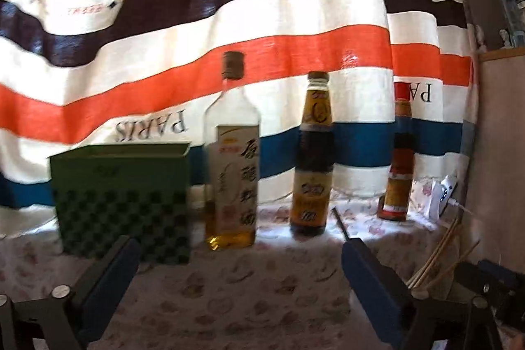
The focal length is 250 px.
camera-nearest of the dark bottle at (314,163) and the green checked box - the green checked box
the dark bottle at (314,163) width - 6 cm
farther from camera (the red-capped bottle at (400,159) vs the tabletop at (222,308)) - the red-capped bottle
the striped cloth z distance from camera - 31 cm
